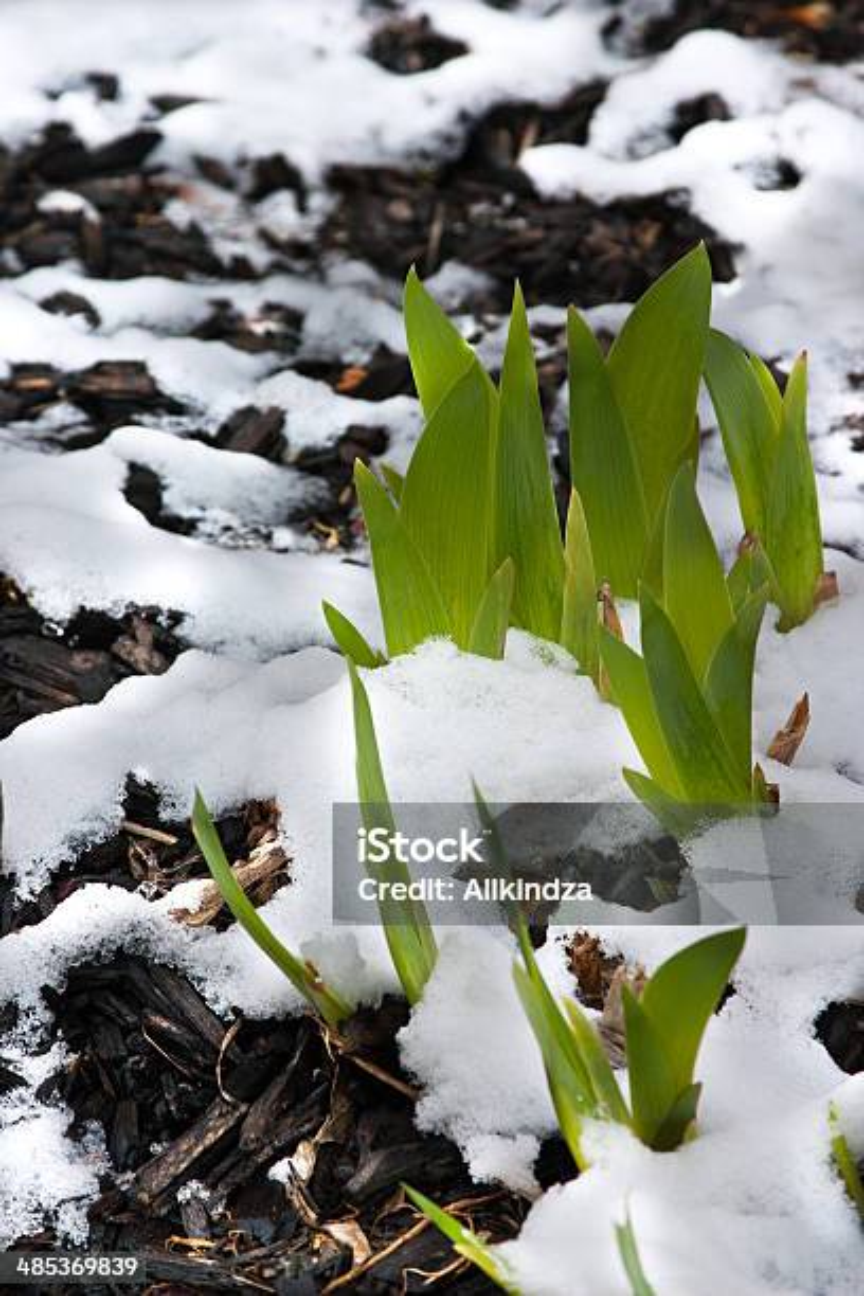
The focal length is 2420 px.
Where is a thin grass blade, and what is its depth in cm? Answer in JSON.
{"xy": [259, 926], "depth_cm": 66.5}
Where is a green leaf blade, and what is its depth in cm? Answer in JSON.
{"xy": [528, 488], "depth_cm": 74.5}
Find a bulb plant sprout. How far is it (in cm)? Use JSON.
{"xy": [473, 509], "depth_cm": 74.6}
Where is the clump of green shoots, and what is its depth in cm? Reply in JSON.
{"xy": [693, 668], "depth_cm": 72.0}
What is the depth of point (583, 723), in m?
0.769
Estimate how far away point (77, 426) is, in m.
0.990
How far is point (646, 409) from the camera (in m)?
0.773
